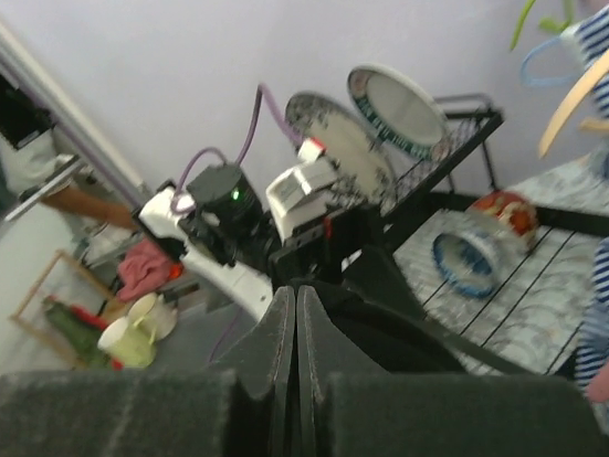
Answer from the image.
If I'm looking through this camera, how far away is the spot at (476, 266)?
707 millimeters

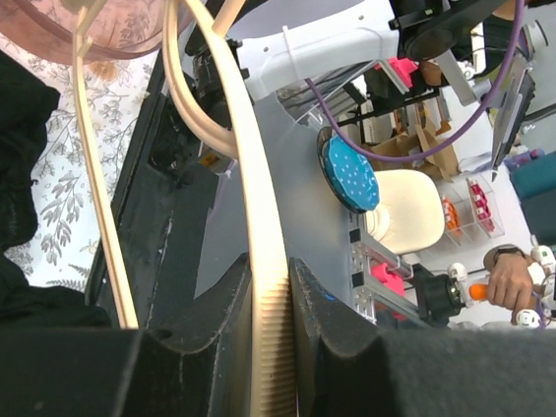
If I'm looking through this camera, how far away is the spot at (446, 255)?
2324 millimeters

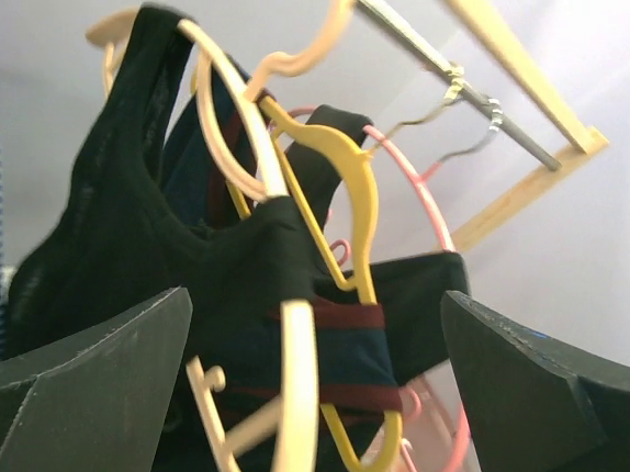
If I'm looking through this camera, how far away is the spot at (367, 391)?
300 millimeters

